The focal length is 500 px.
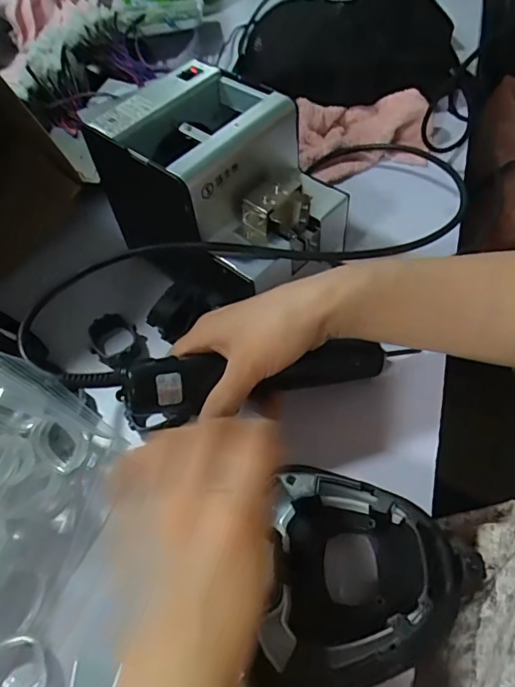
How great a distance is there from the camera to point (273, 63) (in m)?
0.64

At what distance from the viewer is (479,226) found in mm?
726

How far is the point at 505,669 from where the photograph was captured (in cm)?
24.4

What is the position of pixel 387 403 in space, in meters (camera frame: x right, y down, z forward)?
(0.105, 0.048, 0.400)

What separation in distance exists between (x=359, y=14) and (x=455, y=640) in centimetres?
64.1

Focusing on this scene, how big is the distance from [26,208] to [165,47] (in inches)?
15.01

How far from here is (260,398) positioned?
1.225 ft

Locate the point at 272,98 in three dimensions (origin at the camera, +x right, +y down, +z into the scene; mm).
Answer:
(12, -199, 405)

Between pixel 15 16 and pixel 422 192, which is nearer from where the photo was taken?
pixel 422 192

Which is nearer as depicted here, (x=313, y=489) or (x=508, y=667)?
(x=508, y=667)

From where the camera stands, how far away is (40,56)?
2.189ft

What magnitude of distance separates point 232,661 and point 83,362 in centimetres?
30.0

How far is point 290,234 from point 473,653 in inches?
12.32

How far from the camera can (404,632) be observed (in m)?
0.27

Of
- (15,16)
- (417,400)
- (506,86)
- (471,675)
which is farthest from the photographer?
(506,86)

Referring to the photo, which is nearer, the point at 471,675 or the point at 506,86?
the point at 471,675

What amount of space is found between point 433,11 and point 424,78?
0.318 ft

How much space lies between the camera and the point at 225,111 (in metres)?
0.45

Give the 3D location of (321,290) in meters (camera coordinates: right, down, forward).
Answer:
(0.042, -0.035, 0.332)

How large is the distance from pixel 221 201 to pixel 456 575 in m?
0.32

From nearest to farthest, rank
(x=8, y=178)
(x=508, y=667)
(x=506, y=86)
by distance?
(x=508, y=667)
(x=8, y=178)
(x=506, y=86)

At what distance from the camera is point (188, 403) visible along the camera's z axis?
0.35 m

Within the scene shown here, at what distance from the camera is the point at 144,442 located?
0.40 metres
